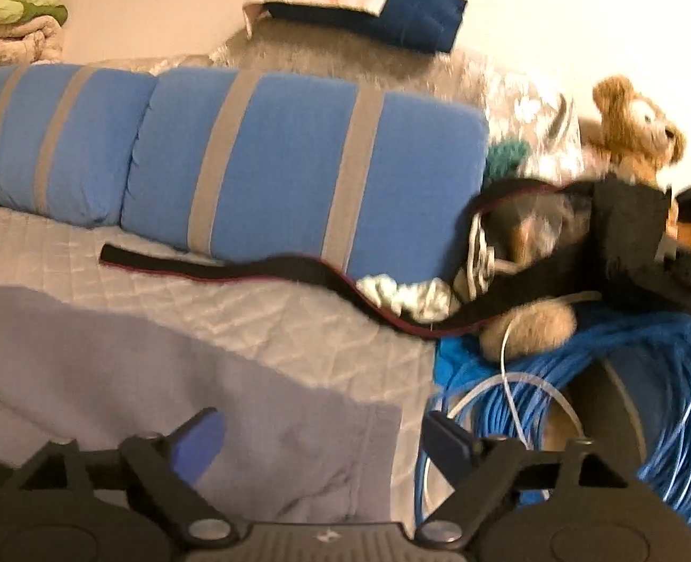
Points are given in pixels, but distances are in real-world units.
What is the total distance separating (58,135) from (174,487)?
2.712ft

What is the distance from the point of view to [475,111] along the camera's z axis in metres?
0.583

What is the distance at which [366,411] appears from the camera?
0.322 m

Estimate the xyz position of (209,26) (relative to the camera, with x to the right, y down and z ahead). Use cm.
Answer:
(-33.6, -67.4, 83.2)

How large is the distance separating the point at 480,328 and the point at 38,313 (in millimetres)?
526

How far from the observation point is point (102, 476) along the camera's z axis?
69 millimetres

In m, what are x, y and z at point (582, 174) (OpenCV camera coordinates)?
(0.363, -0.171, 0.515)

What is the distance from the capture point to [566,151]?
53.2cm

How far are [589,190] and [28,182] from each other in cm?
100.3

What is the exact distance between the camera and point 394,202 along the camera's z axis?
0.570 meters

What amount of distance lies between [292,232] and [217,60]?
0.421 metres

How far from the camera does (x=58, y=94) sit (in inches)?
23.31

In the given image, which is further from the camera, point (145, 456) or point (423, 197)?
point (423, 197)

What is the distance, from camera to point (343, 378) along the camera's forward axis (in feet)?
1.373

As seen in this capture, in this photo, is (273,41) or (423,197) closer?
(423,197)

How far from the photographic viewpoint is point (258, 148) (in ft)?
1.906

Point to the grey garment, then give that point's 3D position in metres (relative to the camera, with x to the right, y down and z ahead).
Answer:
(115, 365), at (-0.202, 0.071, 0.300)

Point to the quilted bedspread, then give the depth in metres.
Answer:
(274, 328), 0.467 metres

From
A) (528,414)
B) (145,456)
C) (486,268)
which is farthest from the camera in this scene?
(486,268)
